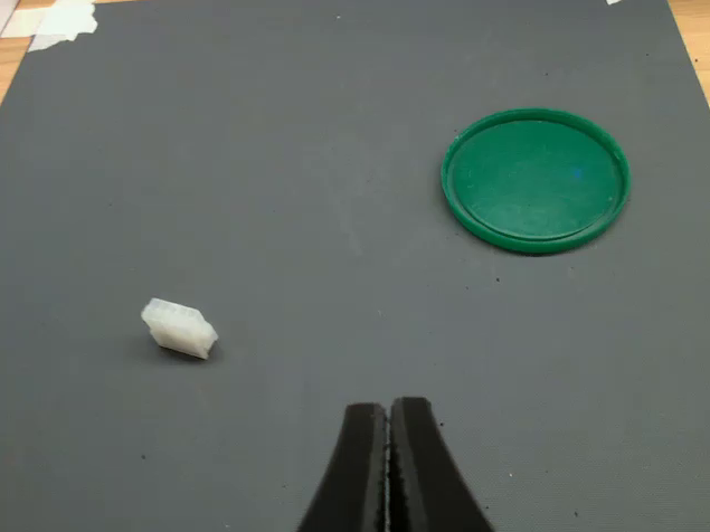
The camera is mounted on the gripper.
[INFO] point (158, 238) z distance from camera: 13.5 in
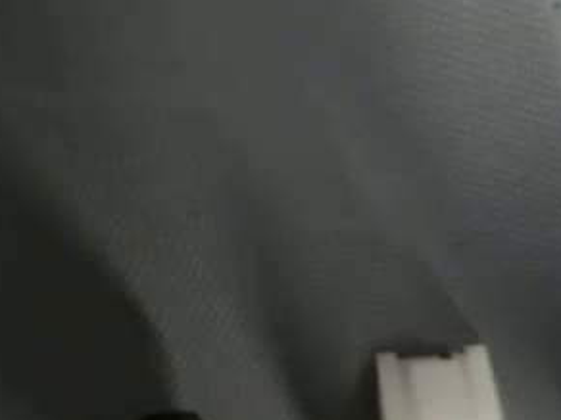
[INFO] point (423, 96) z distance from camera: 4.4 in
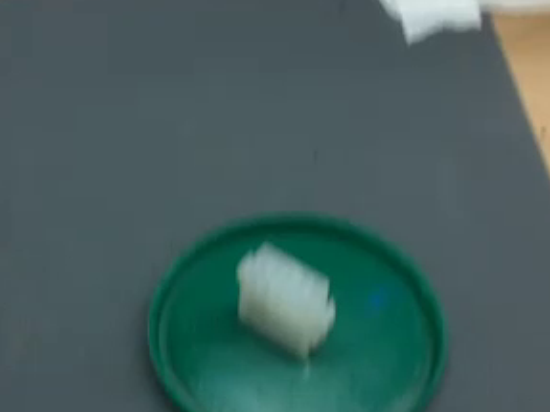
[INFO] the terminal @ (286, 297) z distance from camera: 13.3 in
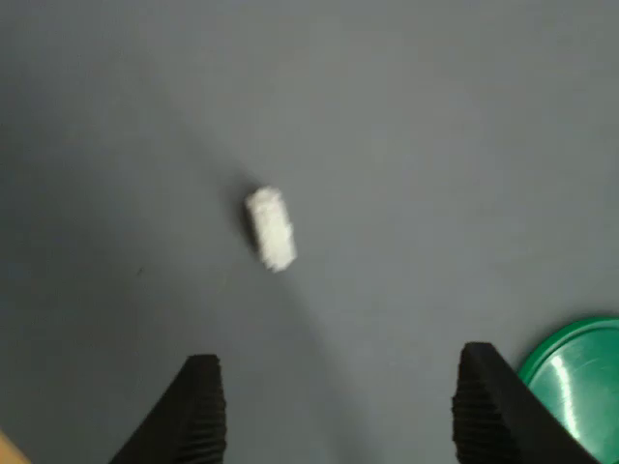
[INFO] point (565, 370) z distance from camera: 10.6 in
